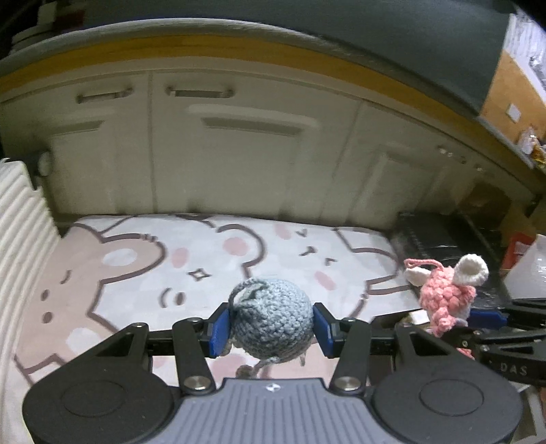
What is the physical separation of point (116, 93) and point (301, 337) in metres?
0.430

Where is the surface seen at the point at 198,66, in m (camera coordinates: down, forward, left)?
(-0.265, 0.288, 0.106)

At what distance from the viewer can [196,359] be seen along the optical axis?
73 millimetres

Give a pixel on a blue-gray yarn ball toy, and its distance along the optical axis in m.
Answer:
(271, 318), 0.127 m

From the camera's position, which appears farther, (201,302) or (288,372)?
(201,302)

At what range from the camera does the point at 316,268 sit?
47.2 cm

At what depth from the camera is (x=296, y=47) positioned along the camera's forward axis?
268mm

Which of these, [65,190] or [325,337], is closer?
[325,337]

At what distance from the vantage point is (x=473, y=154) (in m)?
0.451

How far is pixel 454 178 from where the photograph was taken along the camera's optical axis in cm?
50.8

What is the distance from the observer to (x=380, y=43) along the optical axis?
259 millimetres

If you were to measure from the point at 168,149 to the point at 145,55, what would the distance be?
17.8cm

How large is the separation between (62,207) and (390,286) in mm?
730

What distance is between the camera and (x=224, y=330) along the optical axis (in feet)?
0.396

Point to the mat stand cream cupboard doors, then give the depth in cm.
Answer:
(222, 154), 42.0 cm

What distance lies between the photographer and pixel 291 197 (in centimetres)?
51.0

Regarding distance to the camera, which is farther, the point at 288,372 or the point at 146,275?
the point at 146,275

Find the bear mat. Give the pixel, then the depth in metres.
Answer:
[137, 273], 0.379 metres

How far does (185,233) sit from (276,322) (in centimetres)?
38.1

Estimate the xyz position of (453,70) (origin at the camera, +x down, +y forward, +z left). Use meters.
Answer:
(-0.317, 0.277, -0.322)
